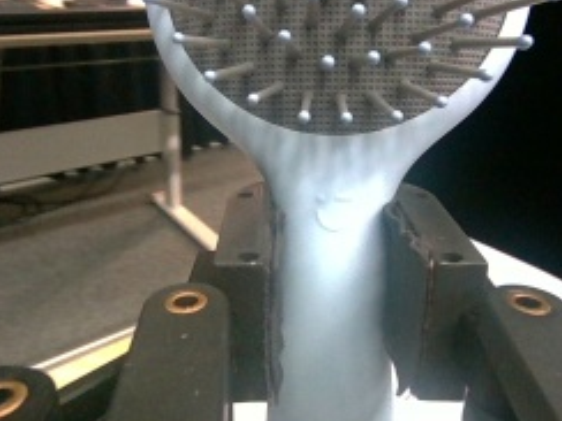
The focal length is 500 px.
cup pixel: not found
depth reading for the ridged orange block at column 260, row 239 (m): not visible
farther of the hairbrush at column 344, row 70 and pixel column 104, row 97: pixel column 104, row 97
